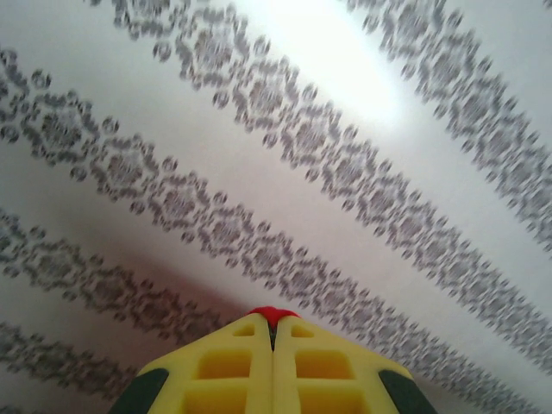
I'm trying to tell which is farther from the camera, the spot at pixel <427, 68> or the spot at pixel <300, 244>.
The more distant is the spot at pixel <300, 244>.
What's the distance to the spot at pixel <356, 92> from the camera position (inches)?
Close to 12.7 inches.
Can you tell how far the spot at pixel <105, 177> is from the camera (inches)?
Looks like 12.4 inches.
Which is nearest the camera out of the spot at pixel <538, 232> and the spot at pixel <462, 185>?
It's the spot at pixel <462, 185>.
